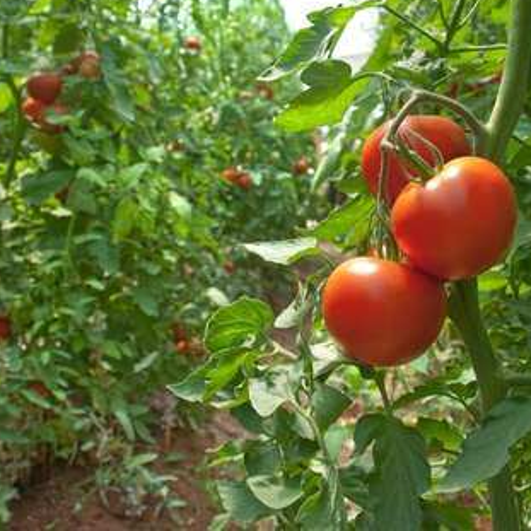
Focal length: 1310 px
Query: Before the grasp: does the ripe tomato at [383, 309] fit within a 10 cm grip aperture?
Result: yes
Query: Could you tell me how far apart the green leaf at [497, 439] and the truss of tomatoes at [424, 239] really are? Answer in cm.
Result: about 12.5 cm
Query: how long is the truss of tomatoes at [424, 239]
Answer in cm.
Result: about 15.3 cm
